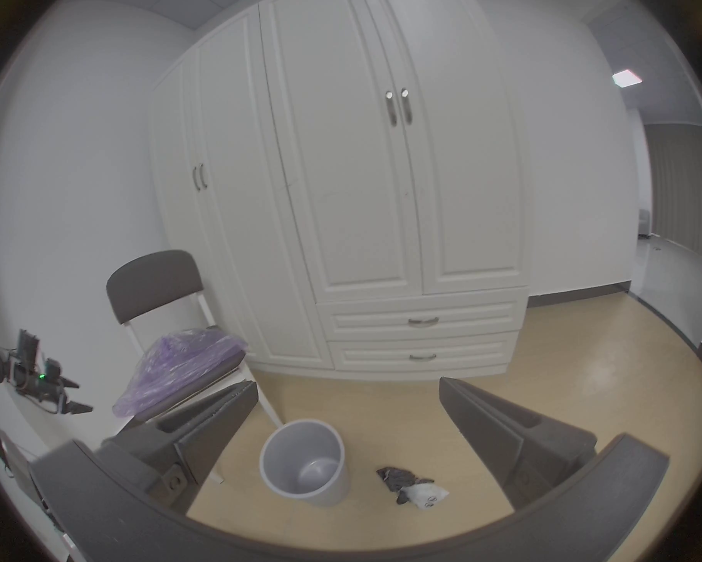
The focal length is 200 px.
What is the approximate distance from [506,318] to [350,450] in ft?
2.453

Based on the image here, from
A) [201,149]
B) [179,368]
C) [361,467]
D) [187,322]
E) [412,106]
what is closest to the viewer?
[179,368]

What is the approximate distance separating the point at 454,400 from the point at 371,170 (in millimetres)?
612

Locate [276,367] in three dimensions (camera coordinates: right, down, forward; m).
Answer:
(-0.403, 0.470, 0.996)

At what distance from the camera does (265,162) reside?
1.949 feet

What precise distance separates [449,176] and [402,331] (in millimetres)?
553

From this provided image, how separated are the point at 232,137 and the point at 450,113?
74.2 cm

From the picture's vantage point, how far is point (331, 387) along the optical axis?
89.6cm

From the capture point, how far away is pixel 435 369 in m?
0.783

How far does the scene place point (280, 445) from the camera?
0.459 meters

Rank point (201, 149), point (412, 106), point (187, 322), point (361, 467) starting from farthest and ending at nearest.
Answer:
point (187, 322) → point (201, 149) → point (361, 467) → point (412, 106)

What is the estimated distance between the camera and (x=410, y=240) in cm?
61.1

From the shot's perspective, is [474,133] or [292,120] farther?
[292,120]

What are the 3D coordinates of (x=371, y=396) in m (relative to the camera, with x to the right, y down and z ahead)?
(0.096, 0.509, 0.806)

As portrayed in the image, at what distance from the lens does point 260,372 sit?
1.045 meters

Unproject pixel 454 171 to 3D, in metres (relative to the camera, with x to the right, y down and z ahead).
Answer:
(0.304, -0.320, 0.506)

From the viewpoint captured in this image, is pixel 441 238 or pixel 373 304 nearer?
pixel 441 238

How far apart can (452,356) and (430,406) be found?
8.83 inches

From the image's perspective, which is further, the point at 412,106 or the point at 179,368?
the point at 412,106

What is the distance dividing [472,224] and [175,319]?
1.597 m

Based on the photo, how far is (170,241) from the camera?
0.823 meters

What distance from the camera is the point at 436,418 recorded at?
25.23 inches

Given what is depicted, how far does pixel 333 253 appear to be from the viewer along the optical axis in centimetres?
67.8
